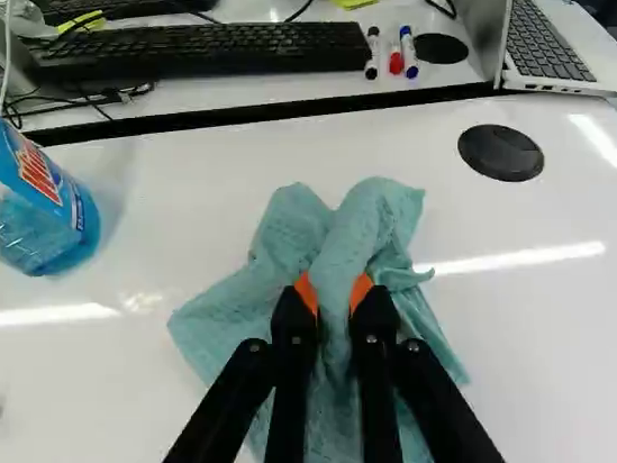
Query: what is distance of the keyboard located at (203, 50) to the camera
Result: 35.3cm
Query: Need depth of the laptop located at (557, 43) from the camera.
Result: 35.9cm
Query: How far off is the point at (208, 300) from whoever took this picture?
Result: 17.6cm
